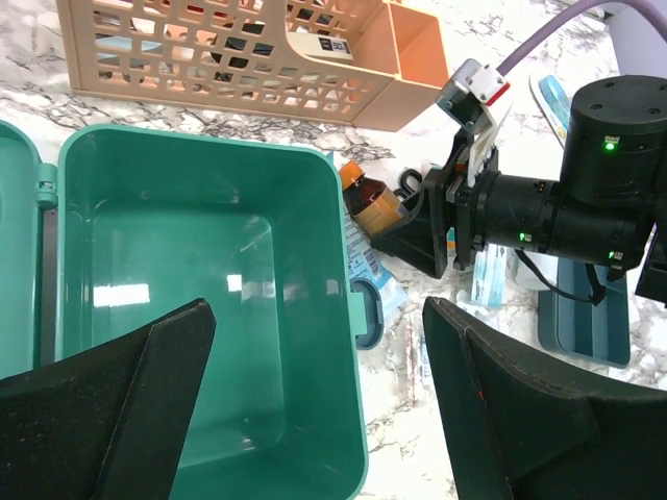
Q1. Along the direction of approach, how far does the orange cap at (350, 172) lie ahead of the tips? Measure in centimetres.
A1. 22.3

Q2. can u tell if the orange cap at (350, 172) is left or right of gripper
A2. right

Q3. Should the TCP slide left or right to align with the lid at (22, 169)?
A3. left

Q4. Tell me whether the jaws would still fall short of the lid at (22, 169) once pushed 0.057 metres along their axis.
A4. yep

